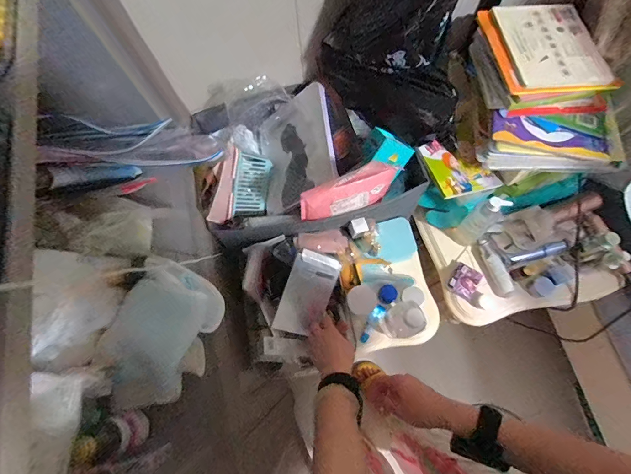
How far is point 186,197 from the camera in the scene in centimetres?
63.1

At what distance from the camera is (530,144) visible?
0.604m

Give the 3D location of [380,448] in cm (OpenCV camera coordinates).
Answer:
(20.3, 66.5, 105.3)

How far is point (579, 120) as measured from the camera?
2.031ft

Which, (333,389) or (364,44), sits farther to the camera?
(364,44)

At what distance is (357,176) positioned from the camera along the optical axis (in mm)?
535

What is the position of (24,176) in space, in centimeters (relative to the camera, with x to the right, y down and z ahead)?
(-24.6, -5.1, 28.3)

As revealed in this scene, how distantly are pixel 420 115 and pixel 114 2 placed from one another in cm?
52.4

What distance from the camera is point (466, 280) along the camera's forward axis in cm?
75.6

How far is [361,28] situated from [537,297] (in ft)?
2.168

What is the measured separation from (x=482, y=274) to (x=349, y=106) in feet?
1.567

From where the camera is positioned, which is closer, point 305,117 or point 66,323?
point 66,323

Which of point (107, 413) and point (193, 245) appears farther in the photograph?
point (193, 245)

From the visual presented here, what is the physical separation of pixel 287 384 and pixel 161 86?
63.0 cm

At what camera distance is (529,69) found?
22.78 inches

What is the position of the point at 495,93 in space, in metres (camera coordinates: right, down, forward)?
(0.329, -0.264, 0.613)

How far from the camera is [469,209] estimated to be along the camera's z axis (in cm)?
76.8

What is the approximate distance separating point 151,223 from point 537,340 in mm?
1146

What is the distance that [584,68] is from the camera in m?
0.585

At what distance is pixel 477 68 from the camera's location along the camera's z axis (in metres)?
0.646

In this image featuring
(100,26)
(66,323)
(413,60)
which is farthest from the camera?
(413,60)

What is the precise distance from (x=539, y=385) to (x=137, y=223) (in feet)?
4.065

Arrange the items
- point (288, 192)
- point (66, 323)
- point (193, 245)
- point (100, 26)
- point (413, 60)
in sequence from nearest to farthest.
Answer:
1. point (66, 323)
2. point (100, 26)
3. point (413, 60)
4. point (193, 245)
5. point (288, 192)
